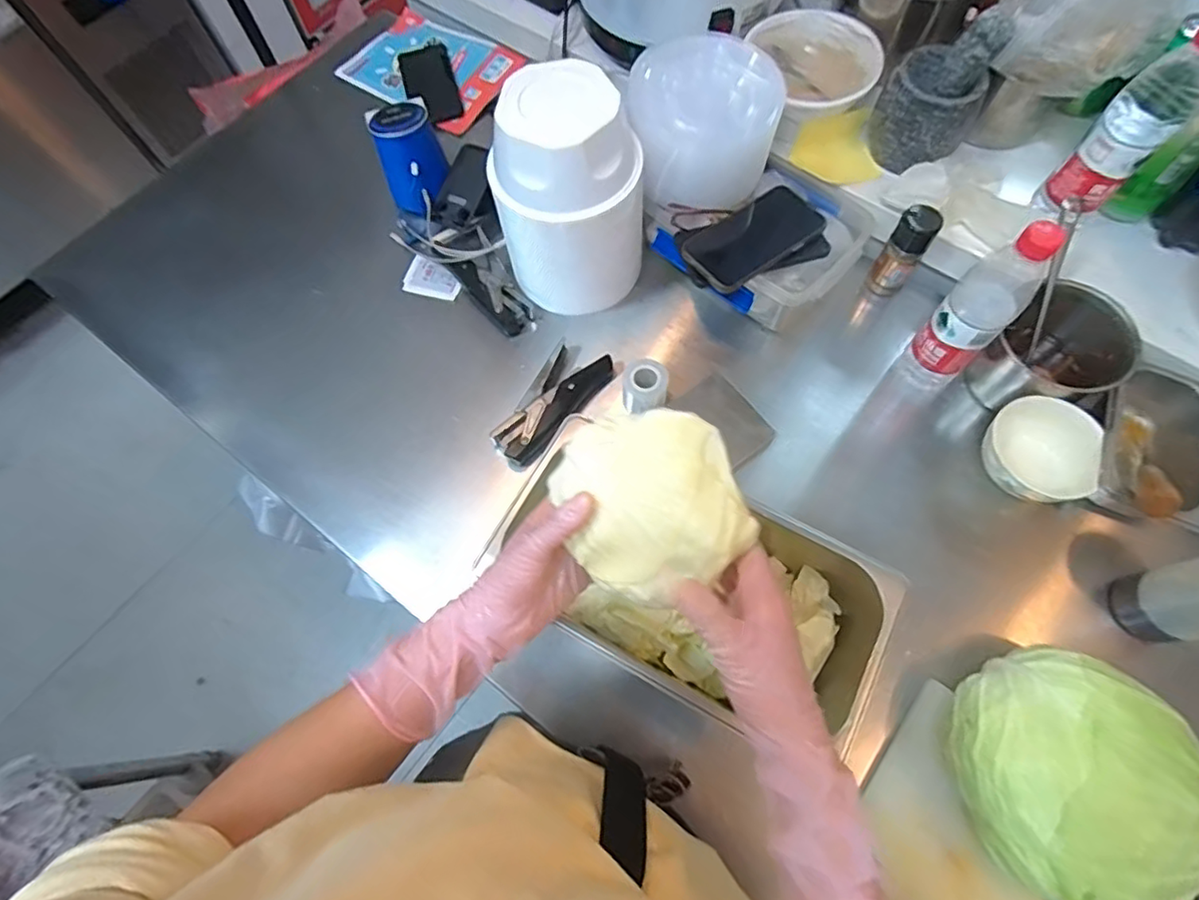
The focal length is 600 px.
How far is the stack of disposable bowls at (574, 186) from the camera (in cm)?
68.5
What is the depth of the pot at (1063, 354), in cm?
67.5
